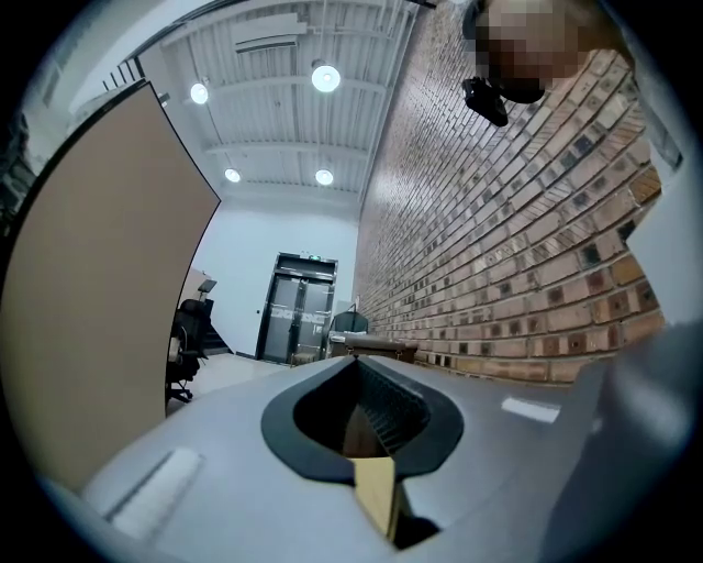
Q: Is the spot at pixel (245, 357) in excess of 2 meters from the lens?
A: yep
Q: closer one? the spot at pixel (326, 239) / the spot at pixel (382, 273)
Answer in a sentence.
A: Pretty sure it's the spot at pixel (382, 273).
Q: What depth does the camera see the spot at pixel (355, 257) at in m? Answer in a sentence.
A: It's roughly 4.74 meters from the lens.
